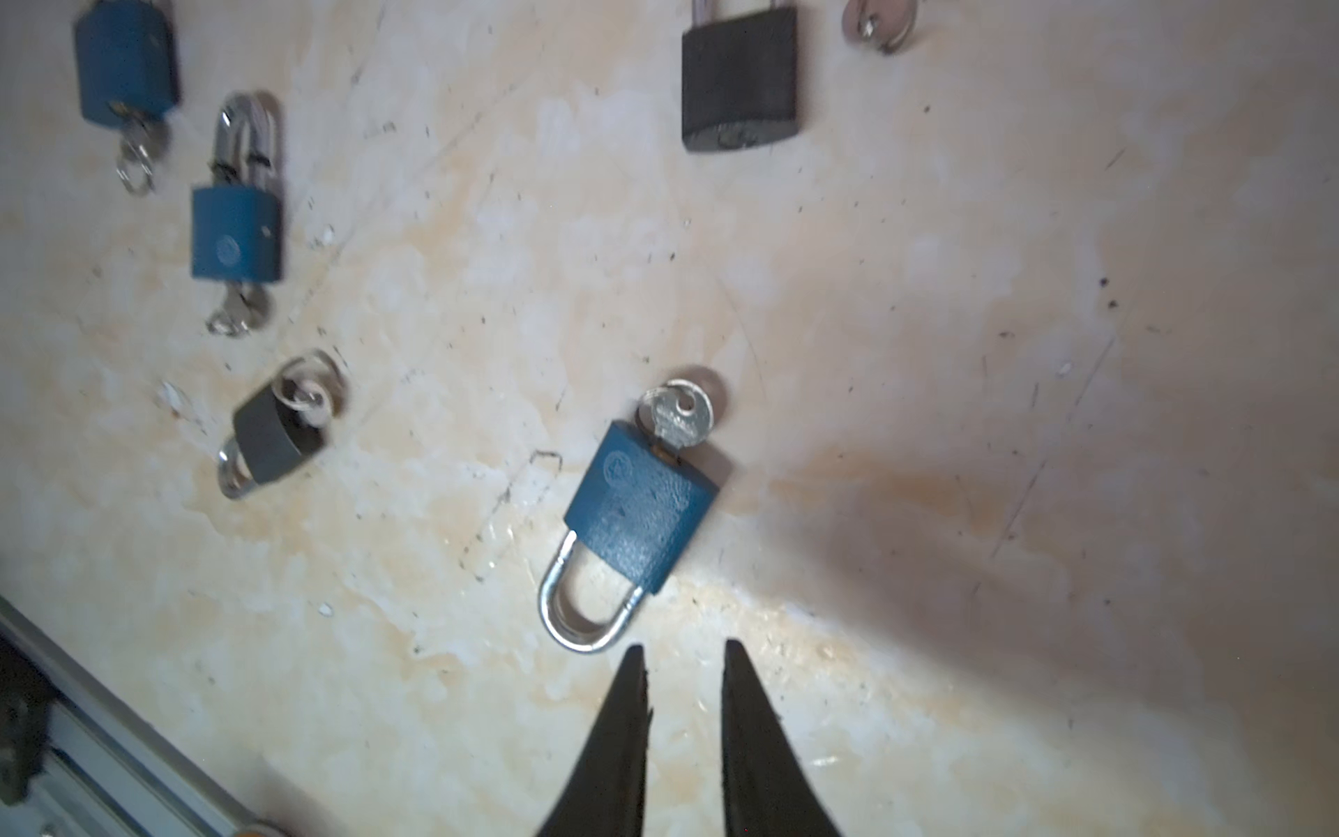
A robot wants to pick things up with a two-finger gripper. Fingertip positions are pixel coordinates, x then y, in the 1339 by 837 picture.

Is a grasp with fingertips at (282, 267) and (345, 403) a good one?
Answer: No

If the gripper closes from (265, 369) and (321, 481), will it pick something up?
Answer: Yes

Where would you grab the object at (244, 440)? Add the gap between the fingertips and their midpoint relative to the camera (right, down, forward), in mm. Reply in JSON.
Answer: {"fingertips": [[273, 356], [325, 483]], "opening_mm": 56, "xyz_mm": [-154, 4, 190]}

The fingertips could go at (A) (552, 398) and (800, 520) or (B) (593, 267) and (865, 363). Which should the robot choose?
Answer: A

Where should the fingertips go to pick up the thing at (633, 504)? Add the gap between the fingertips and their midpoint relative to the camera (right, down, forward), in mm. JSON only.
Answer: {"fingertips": [[584, 418], [741, 535]], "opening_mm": 59, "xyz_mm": [-6, 18, 143]}

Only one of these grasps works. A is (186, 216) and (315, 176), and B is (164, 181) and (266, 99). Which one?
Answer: A

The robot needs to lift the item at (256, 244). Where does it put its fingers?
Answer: [[185, 186], [321, 259]]

